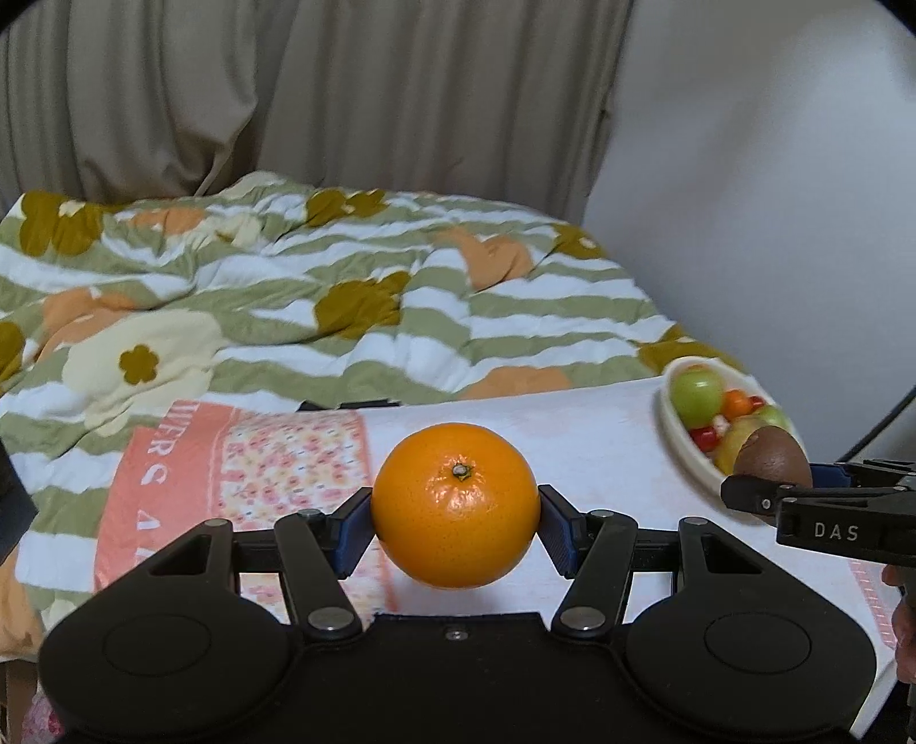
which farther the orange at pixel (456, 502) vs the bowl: The bowl.
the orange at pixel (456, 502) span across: 5.3cm.
